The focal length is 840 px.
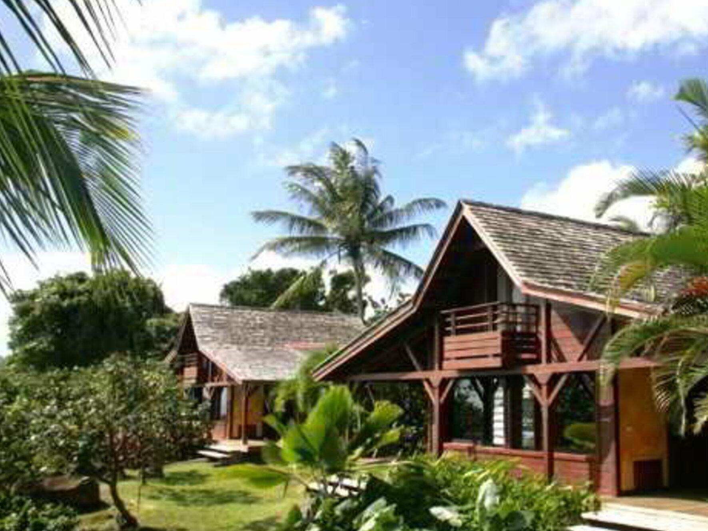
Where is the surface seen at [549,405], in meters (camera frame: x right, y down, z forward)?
(3.23, 2.31, 13.69)

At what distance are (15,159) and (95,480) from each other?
58.9ft

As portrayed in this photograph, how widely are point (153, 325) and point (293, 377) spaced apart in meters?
16.5

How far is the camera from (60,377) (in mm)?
20912

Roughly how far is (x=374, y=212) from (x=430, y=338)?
1890 cm

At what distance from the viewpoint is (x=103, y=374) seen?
1782cm

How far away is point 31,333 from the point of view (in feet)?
114

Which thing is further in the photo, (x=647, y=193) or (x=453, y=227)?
(x=453, y=227)

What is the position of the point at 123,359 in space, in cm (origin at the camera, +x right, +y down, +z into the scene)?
(-488, 201, 1881)

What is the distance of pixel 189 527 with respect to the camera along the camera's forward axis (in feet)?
54.0

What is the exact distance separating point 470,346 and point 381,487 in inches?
147

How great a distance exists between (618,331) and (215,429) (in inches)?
890

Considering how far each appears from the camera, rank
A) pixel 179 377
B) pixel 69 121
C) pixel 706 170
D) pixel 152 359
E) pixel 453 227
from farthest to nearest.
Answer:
pixel 179 377, pixel 152 359, pixel 453 227, pixel 706 170, pixel 69 121

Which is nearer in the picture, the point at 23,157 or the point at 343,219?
the point at 23,157

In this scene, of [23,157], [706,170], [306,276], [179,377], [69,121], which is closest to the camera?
[23,157]

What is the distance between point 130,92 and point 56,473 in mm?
14568

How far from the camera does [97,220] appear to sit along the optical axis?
2.06m

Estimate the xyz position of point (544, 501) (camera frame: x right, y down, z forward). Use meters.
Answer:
(2.64, 3.26, 11.48)

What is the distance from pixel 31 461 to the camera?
12296 millimetres

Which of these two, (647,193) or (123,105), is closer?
(123,105)

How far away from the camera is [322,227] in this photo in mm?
36546

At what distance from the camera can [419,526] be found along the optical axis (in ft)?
36.9

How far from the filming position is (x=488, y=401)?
1881 centimetres
